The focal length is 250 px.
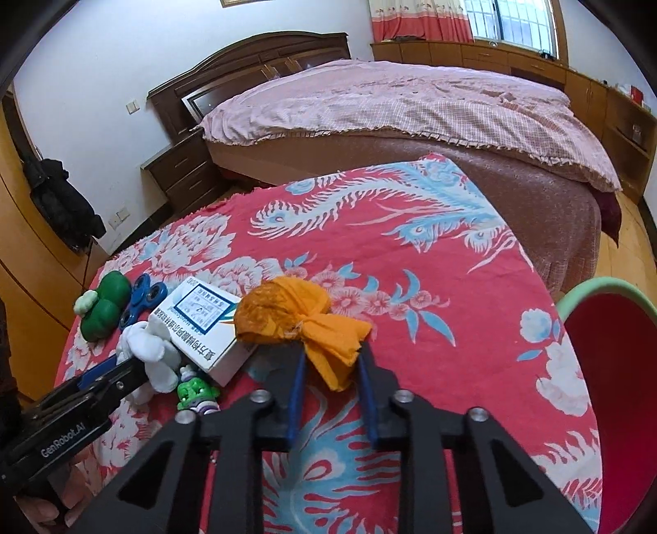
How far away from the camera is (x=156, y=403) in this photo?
0.135 meters

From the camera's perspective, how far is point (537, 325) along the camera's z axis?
0.109 metres

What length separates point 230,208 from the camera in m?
0.267

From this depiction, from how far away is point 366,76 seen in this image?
1.166 m

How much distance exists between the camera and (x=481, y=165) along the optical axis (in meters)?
0.428

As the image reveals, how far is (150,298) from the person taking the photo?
19.9 centimetres

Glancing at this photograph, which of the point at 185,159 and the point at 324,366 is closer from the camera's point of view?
the point at 324,366

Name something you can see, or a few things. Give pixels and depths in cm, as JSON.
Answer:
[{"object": "bed", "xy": [411, 103], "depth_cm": 53.7}, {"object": "white medicine box", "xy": [201, 325], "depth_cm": 13.7}, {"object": "orange knotted wad", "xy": [296, 321], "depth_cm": 11.8}]

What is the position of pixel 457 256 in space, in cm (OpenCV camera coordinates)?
(8.6, -1.9, 15.4)

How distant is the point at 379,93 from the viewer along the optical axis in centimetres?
78.3

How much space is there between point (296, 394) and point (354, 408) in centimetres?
4.4

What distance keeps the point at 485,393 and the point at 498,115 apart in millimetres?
632

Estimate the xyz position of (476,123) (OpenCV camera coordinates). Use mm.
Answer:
(343, -380, 424)

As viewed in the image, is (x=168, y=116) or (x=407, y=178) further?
(x=168, y=116)

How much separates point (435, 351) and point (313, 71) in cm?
220.9

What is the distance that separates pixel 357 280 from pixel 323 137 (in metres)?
0.696

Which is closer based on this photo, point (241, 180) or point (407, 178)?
point (407, 178)

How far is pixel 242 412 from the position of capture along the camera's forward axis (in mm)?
68
